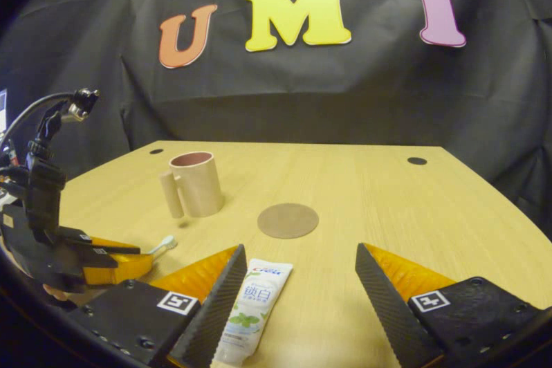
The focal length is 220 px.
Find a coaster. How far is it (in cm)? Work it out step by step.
Position in the image: (287, 221)
Edges: (256, 221), (319, 221)
Apparent size = 319 - 256 = 63 px
True size ≈ 9.8 cm
Distance from the camera = focal length × true size / apparent size = 220 × 9.8 / 63 = 34.2 cm
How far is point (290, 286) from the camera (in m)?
0.205
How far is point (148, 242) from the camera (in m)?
0.250
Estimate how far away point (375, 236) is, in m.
0.280
